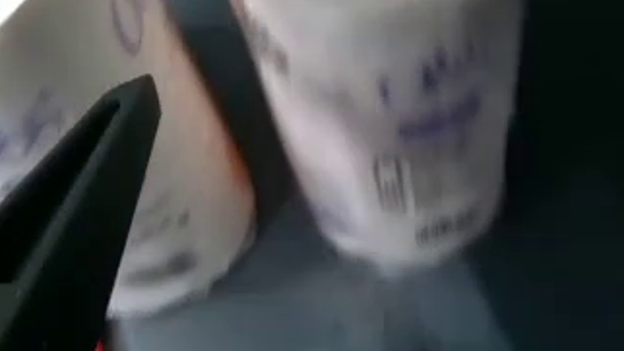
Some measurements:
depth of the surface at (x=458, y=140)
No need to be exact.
17 centimeters

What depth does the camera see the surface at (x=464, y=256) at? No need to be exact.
24 centimeters

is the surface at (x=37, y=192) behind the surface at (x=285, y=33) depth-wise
no

